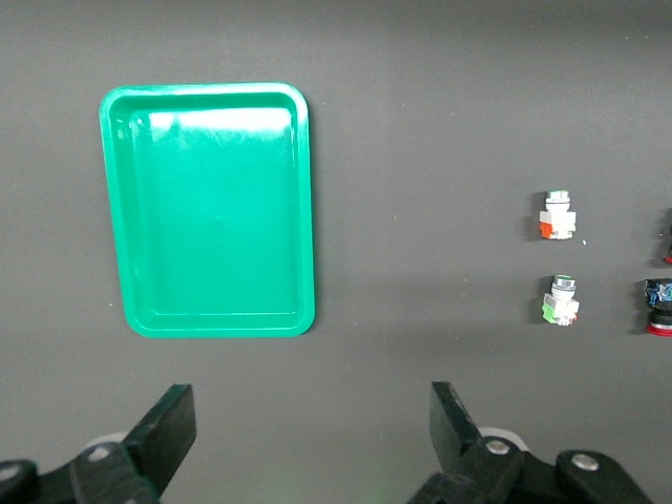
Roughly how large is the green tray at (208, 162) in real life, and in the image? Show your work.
Physical size ≈ 33.3 cm
Opposite edges: (202, 85), (211, 337)
Size in the image = √((211 - 202)² + (337 - 85)²) = 252 px
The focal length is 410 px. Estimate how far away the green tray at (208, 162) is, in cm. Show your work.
Distance = focal length · physical size / size in the image = 410 · 33.3 / 252 = 54.2 cm
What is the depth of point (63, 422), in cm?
62.9
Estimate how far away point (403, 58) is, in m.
0.513
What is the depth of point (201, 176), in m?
0.547
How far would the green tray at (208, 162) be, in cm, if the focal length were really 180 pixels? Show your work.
Distance = focal length · physical size / size in the image = 180 · 33.3 / 252 = 23.8 cm
